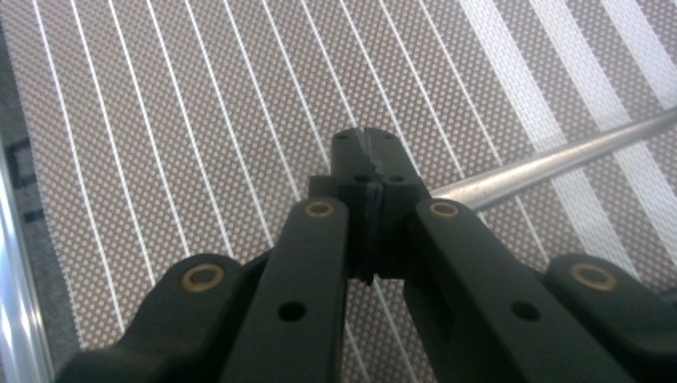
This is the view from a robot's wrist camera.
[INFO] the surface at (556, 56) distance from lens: 11.5cm
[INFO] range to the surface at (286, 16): 11.8cm
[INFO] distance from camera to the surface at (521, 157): 10.9cm
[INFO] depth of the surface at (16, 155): 11.2cm
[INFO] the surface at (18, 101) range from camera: 11.5cm
